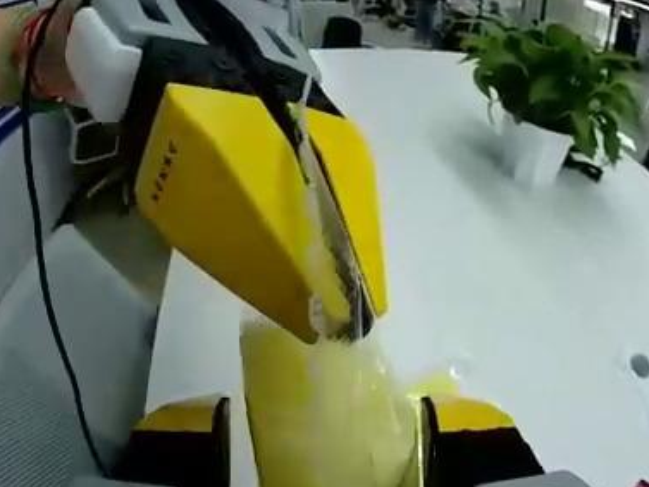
1. the depth at the white table at pixel x=529, y=281?
Approximately 452 mm.
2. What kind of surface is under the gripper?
A white tabletop
3. Give the depth of pixel x=23, y=240 relative to the camera.
Approximately 1263 mm.
4. What distance separates the potted plant at pixel x=548, y=92 from the camera?
Approximately 463 mm.
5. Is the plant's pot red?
No, the pot is white.
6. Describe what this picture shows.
A yellow and black gripper device is held near a translucent yellowish object above a smooth white table, with a leafy green plant in a pot further back.
